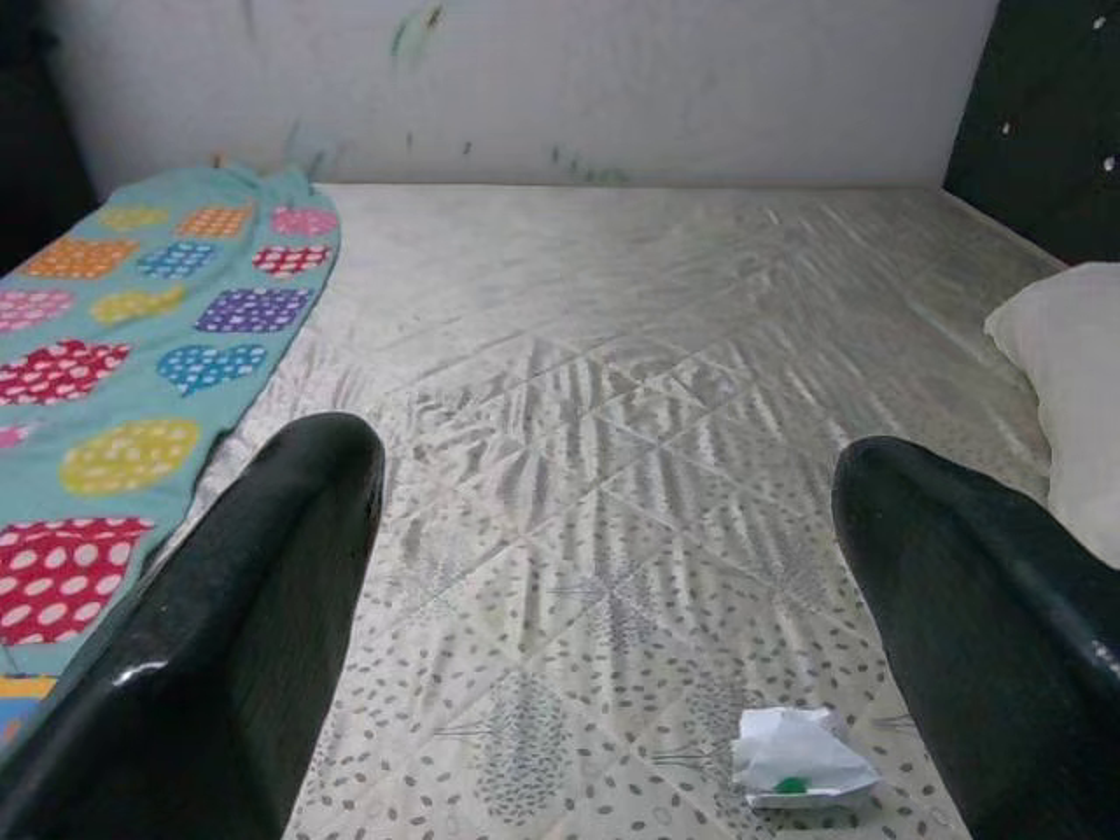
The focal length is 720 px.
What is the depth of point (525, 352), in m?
0.877
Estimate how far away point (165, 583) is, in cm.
6.4
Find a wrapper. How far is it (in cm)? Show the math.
Location: (798, 756)
Edge pixels: (732, 760), (859, 754)
Size in pixels = sqrt((859 - 732)^2 + (760 - 754)^2) = 127 px
Physical size: about 7.4 cm
Depth = focal length * physical size / size in pixels = 720 * 7.4 / 127 = 42.0 cm
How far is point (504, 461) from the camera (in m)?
0.701
